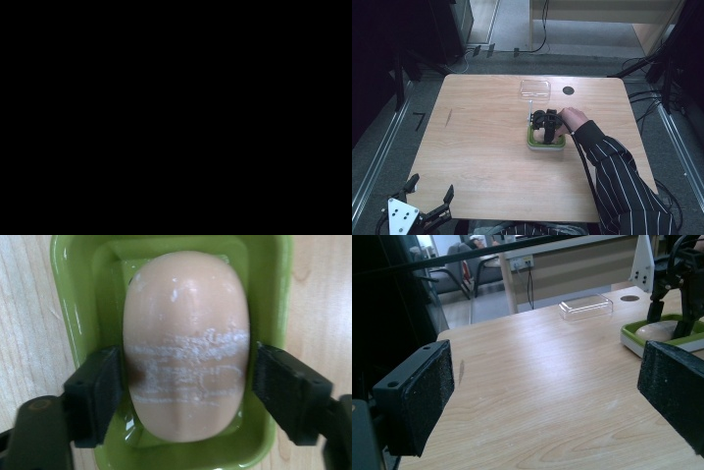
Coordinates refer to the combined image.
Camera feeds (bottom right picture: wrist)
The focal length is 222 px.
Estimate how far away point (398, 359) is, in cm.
139.5
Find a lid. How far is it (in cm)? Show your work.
Location: (586, 307)
Endpoints: (559, 312), (611, 302)
Apparent size = √((611 − 559)² + (312 − 302)²) = 53 px
Physical size ≈ 13.5 cm
Distance from the camera = focal length × physical size / apparent size = 222 × 13.5 / 53 = 56.5 cm
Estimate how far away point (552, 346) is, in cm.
46.3
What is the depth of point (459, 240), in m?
3.810
